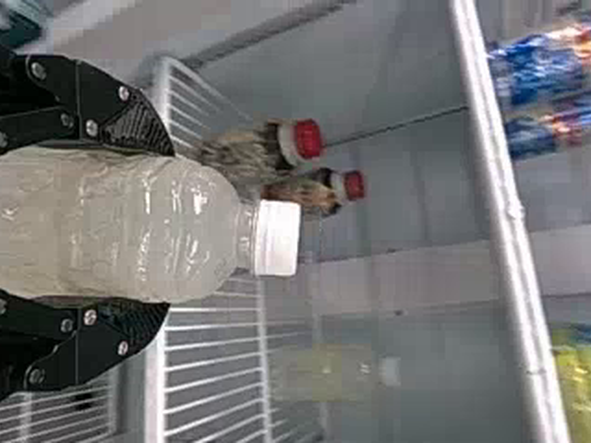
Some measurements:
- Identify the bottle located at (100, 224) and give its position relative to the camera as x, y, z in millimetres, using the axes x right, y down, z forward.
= [-72, 2, 142]
